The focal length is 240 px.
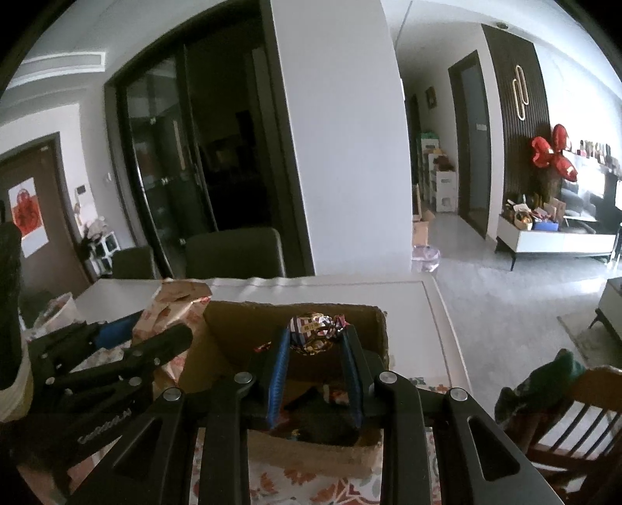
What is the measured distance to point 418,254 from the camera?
153.8 centimetres

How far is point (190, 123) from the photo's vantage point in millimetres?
1218

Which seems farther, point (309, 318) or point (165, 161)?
point (165, 161)

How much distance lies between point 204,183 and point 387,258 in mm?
1275

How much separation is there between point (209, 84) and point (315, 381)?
1.718m

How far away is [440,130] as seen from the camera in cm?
284.8

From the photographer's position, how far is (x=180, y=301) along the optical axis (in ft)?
0.499

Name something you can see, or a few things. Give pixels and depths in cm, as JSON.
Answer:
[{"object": "foil-wrapped round sweet", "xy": [311, 334], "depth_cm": 11.4}]

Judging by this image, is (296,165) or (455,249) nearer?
(296,165)

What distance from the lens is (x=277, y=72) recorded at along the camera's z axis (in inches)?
36.27

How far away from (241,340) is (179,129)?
1.635 meters

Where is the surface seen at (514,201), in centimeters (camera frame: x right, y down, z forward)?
(185.8, -62.0, 159.5)

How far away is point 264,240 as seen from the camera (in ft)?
2.144

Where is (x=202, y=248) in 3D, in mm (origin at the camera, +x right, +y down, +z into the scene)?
(-359, -60, 710)

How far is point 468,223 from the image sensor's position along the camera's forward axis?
257.2cm

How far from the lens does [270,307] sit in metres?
0.260

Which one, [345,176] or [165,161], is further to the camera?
[165,161]

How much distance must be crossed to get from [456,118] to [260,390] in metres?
3.437
